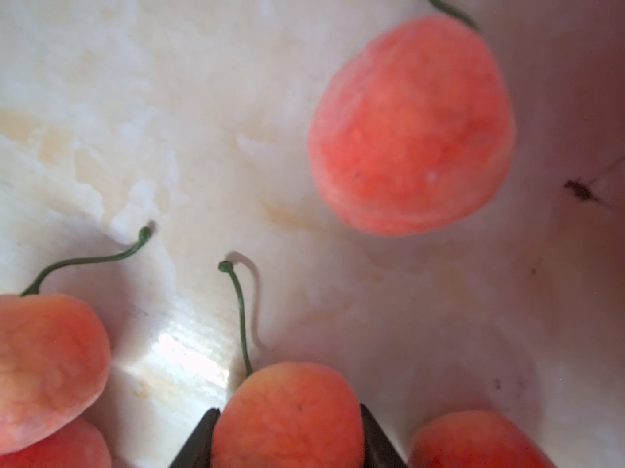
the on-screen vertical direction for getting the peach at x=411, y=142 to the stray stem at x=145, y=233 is down
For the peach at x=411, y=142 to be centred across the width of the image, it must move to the left.
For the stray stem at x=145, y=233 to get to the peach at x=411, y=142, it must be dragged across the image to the right.
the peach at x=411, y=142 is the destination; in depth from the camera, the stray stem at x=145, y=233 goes closer
